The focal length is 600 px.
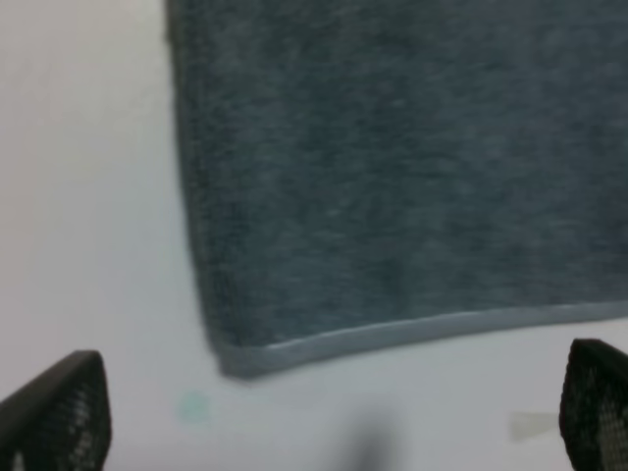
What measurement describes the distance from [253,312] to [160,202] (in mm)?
37

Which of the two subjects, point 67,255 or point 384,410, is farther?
point 384,410

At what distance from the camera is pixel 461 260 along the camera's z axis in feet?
0.569

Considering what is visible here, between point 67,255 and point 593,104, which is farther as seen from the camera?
point 593,104

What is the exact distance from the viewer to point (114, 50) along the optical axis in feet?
0.475

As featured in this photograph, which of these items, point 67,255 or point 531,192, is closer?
point 67,255

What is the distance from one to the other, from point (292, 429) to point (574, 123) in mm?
121

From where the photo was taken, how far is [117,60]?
145mm

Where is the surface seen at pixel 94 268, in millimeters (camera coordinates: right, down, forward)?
(-55, 8, 149)

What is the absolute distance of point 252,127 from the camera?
0.489 feet

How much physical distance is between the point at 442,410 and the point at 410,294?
4.2cm

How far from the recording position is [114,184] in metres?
0.149

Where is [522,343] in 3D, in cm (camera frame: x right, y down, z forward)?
(6.6, 3.4, 19.1)

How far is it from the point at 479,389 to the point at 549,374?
26 mm

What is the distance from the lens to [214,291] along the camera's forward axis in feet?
0.503

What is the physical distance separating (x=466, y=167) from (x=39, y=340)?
0.121 meters

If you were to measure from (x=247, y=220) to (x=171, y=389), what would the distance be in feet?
0.164

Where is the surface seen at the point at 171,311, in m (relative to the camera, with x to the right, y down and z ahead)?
(-0.038, 0.020, 0.156)

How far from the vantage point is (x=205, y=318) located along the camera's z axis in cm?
15.9

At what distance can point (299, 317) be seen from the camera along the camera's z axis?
0.156 meters

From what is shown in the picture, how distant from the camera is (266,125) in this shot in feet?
0.492
